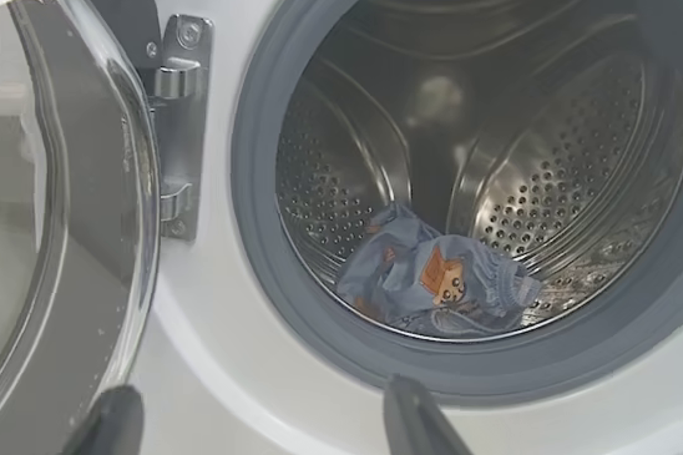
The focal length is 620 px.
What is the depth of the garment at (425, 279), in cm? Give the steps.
Physical size ≈ 15.0 cm
Edge pixels: (359, 248), (517, 324)
Size in the image = √((517 - 359)² + (324 - 248)²) = 175 px
Distance from the camera = focal length · physical size / size in the image = 620 · 15.0 / 175 = 53.1 cm
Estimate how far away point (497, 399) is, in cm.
45.6
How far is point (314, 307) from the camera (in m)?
0.437
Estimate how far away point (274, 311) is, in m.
0.434
